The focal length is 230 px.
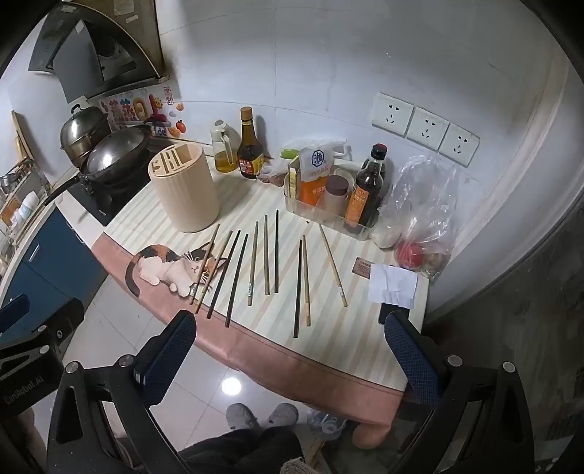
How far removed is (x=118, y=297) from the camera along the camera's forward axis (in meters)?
1.238

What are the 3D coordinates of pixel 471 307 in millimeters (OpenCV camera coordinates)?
(577, 197, 531)

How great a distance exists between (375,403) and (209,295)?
1.461 feet

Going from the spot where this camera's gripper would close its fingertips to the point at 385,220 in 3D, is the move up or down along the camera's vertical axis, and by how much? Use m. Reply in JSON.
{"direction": "up", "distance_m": 0.093}

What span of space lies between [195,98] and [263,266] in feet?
2.082

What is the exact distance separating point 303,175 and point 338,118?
18.5 cm

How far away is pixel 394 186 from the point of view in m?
0.437

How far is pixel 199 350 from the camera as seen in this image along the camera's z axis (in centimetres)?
111.0

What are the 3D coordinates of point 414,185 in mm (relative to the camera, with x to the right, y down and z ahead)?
(274, -133, 434)

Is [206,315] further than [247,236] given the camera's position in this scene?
No

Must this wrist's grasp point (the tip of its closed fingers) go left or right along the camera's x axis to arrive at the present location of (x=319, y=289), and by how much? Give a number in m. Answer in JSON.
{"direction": "right", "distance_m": 0.066}

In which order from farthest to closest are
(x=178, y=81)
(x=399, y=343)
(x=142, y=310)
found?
(x=142, y=310) > (x=178, y=81) > (x=399, y=343)

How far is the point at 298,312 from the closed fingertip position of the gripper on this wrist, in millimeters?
372

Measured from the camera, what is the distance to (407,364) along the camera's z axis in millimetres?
84

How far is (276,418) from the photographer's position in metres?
0.885

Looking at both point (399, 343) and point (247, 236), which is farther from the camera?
point (247, 236)

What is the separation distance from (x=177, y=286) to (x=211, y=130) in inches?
19.03

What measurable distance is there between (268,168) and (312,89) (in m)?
0.298

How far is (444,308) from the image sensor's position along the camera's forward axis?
648mm

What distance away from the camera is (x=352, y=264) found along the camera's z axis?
553 mm

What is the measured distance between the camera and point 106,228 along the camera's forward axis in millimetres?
606

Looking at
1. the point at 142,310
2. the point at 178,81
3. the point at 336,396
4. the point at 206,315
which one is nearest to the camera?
the point at 336,396

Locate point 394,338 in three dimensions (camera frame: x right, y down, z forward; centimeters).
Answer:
(5.4, 4.8, 10.2)

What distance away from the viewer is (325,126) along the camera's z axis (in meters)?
0.550

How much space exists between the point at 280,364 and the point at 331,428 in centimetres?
59.7

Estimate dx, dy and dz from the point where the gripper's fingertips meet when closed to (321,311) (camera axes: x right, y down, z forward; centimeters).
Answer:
(6.8, 11.1, 35.7)

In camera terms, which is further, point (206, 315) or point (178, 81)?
point (178, 81)
